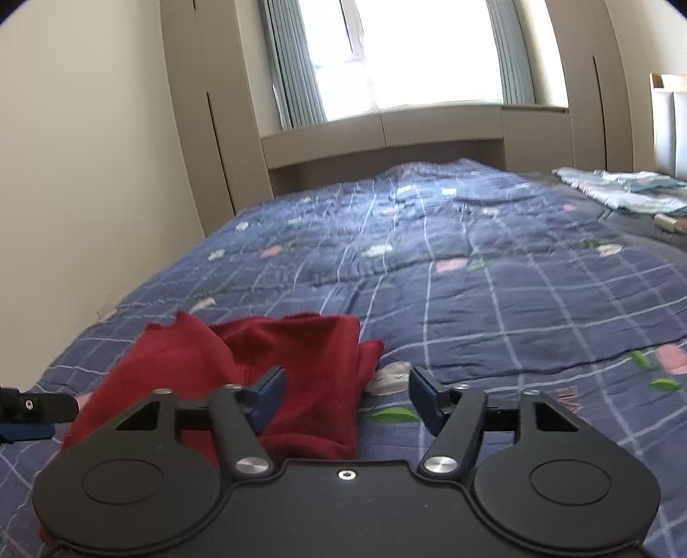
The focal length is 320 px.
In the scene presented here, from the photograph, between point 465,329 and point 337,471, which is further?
point 465,329

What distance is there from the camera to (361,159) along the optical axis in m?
1.793

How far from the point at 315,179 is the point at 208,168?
693 millimetres

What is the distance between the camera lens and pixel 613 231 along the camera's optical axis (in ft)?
1.270

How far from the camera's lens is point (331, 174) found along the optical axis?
1.907m

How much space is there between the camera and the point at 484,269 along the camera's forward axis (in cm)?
35.7

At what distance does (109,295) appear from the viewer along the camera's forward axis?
116.3 centimetres

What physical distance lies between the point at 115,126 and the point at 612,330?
1907mm

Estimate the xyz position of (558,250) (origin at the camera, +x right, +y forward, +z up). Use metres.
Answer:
(0.286, 0.369, 0.061)

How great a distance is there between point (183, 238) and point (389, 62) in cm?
185.6

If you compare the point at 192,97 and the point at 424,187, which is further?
the point at 192,97

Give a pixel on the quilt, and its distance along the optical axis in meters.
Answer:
[493, 300], 0.292 meters

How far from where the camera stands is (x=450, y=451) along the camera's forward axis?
0.201 ft

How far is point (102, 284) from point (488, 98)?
2.596 meters

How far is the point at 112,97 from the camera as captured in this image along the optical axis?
1.064 meters

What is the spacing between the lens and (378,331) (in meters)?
0.306

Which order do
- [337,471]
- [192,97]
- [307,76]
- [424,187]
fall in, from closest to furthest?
[337,471] → [424,187] → [192,97] → [307,76]

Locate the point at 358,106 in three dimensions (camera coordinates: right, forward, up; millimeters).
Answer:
(70, 2032, 1364)
